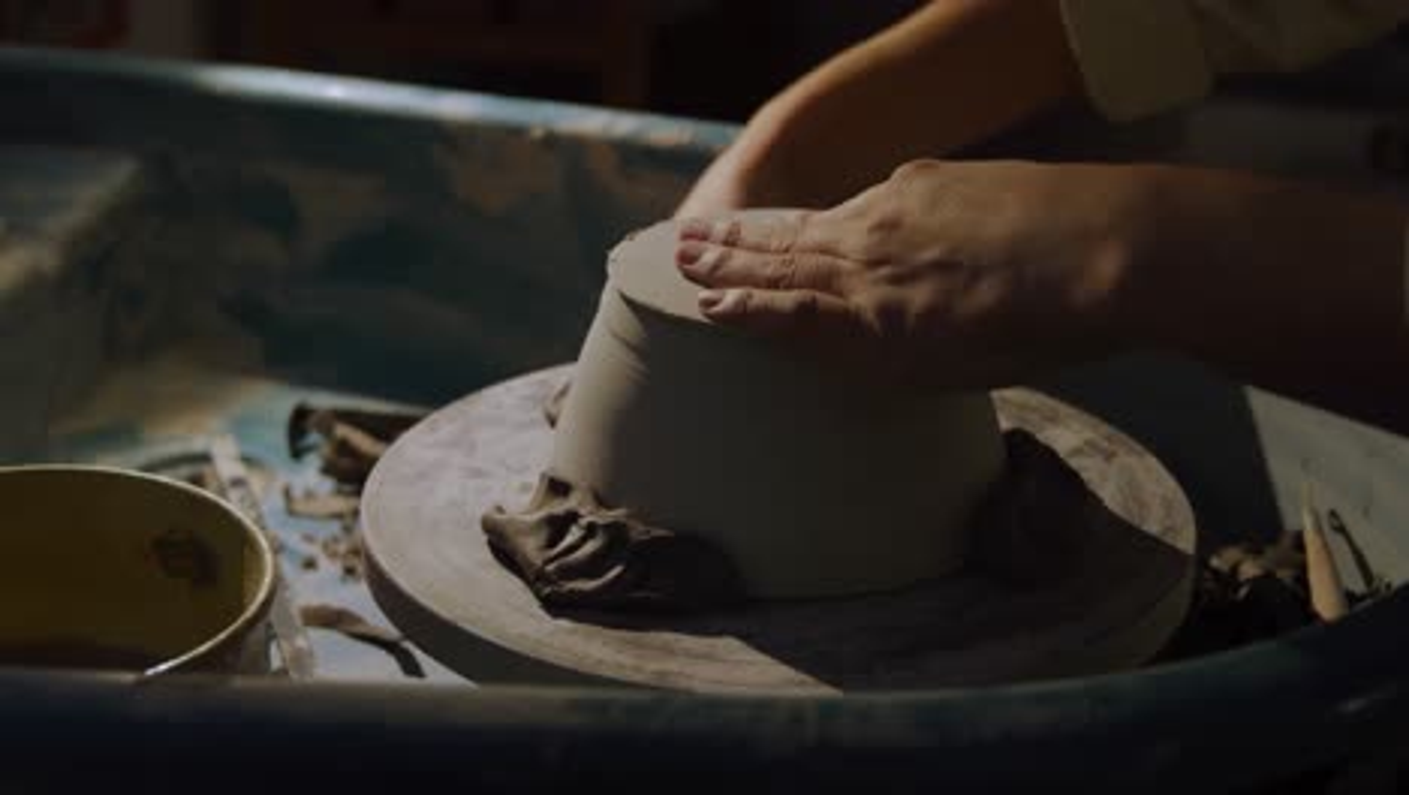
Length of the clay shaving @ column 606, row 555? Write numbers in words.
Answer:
ten centimetres
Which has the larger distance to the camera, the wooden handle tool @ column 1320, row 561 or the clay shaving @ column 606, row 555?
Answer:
the wooden handle tool
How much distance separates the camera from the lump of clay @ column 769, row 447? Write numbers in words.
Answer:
one hundred ten centimetres
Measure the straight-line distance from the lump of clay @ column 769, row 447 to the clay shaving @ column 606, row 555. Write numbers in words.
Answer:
seven centimetres
